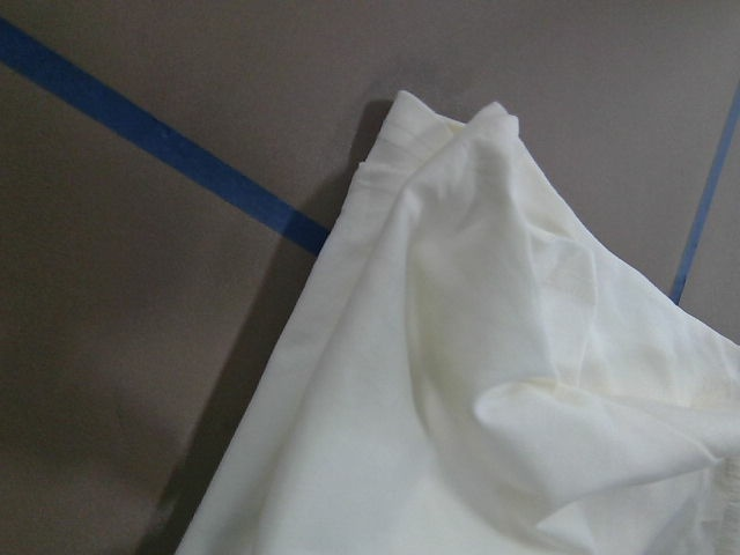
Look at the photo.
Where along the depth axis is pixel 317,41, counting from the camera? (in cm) 17.6
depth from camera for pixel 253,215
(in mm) 167
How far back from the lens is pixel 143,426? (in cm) 15.3
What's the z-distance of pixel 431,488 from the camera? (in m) 0.189
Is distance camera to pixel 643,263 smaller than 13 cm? no
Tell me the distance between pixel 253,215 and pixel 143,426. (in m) 0.069
